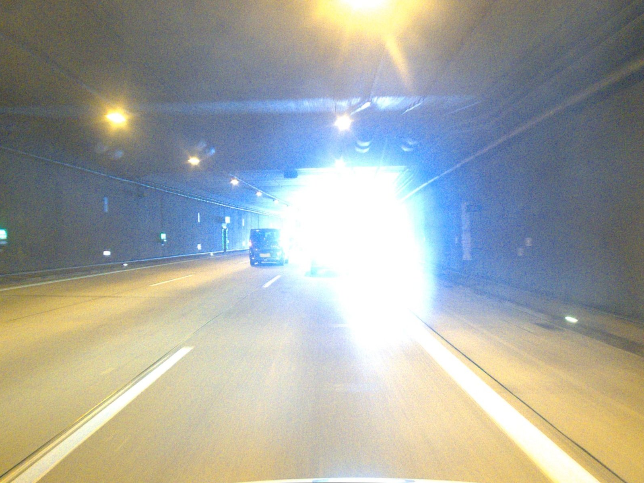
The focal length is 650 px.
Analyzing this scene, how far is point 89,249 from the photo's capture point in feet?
96.7

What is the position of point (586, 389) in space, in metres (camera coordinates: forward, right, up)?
(6.71, 2.74, -1.46)

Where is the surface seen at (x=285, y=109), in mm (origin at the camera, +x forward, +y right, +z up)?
(21304, -1174, 4114)

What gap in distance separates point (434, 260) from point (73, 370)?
27.1 m

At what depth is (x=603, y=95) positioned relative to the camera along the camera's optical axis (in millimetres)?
12195

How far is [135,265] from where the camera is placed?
1274 inches

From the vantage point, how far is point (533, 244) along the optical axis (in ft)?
54.7

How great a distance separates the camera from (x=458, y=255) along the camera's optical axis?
1049 inches

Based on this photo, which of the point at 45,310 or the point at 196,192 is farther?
the point at 196,192

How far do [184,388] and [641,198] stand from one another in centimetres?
829

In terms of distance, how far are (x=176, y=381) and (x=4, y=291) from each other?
1322 cm

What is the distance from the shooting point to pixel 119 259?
3341 cm

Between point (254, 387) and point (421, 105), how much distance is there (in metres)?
15.8

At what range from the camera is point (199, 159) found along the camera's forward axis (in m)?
28.9

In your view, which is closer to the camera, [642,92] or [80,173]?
[642,92]

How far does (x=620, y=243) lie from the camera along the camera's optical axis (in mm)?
11737

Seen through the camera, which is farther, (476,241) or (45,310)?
(476,241)

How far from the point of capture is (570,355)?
28.4 feet

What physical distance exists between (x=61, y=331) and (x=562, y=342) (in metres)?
7.85

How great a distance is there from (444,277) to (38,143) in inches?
629

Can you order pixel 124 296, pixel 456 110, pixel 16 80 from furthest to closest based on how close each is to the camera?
pixel 456 110, pixel 124 296, pixel 16 80

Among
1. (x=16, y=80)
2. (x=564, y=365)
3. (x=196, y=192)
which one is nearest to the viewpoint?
(x=564, y=365)

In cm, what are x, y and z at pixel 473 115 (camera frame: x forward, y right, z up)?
(2303, 537, 428)
